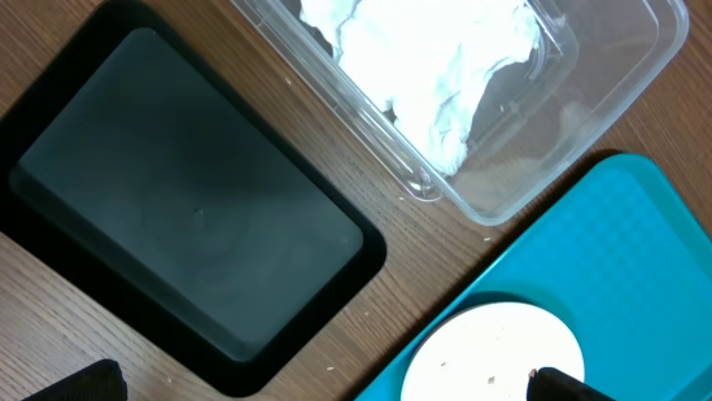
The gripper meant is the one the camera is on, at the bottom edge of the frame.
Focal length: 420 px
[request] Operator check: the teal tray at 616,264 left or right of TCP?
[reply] right
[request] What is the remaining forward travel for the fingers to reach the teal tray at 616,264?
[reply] 11.4 inches
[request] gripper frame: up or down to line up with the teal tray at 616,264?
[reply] down
